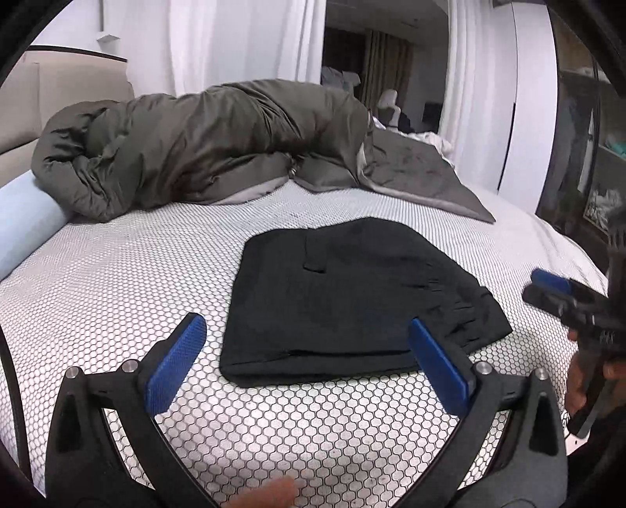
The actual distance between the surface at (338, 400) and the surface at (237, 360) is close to 0.104m.
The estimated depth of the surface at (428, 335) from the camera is 0.091m.
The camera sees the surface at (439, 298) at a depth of 0.314m.
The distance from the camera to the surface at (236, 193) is 0.653m.
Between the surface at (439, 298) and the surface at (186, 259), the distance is 0.423m.
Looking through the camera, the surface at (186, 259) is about 0.394m away.
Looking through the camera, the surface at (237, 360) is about 0.206m away.
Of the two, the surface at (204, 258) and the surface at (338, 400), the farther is the surface at (204, 258).
